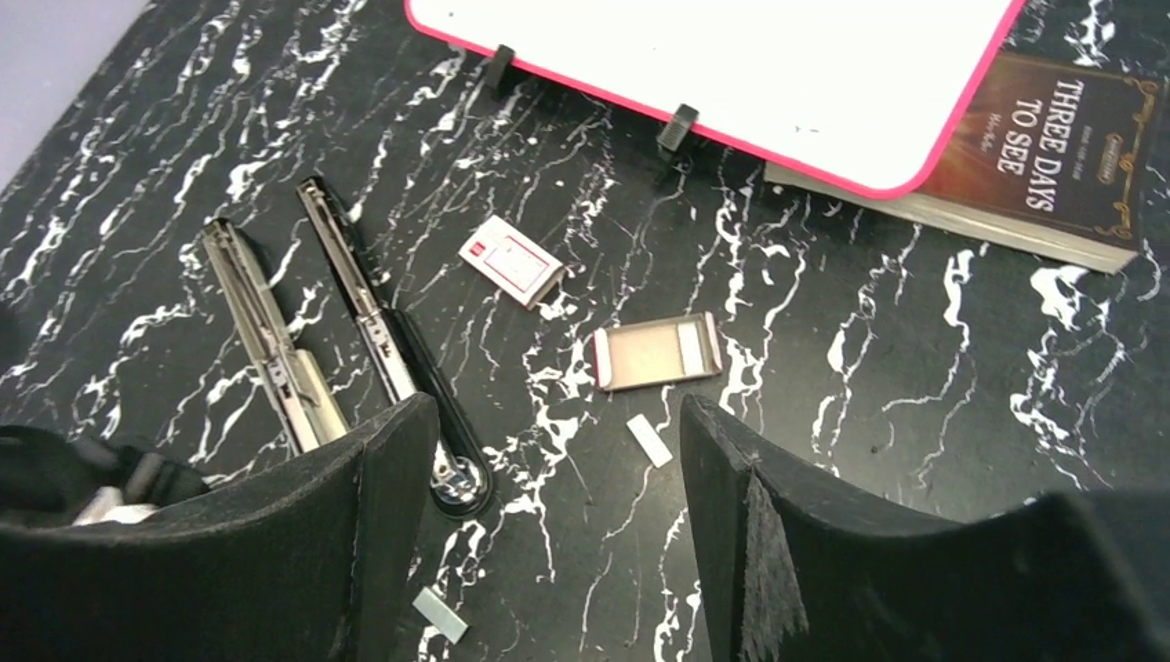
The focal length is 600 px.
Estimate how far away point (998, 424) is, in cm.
32.7
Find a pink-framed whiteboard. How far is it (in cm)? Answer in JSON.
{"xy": [827, 83], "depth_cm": 33.9}
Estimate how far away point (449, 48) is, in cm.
52.2
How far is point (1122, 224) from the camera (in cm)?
33.8
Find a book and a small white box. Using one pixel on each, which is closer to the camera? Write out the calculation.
Book: at (1029, 186), depth ≈ 35.9 cm
Small white box: at (518, 265), depth ≈ 41.2 cm
Compare the depths: 35.9 < 41.2
Closer to the camera: book
